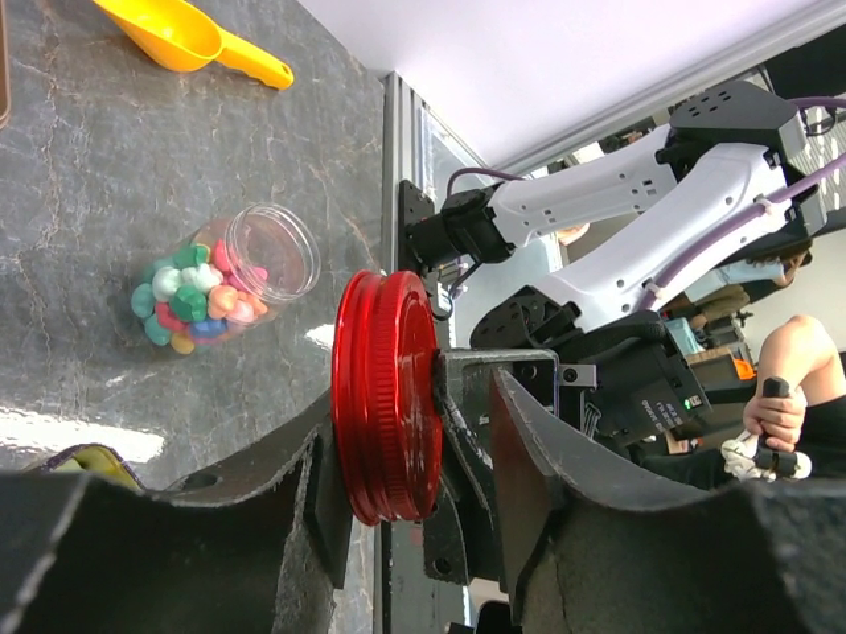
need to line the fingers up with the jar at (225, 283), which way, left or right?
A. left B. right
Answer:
A
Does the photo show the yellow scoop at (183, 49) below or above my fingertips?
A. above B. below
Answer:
A
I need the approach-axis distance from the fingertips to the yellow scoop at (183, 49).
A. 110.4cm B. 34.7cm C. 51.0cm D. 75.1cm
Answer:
B
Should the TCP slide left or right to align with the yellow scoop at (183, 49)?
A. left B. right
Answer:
A
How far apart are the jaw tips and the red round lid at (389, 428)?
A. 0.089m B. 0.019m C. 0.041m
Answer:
C
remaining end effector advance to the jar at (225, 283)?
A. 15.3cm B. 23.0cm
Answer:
A
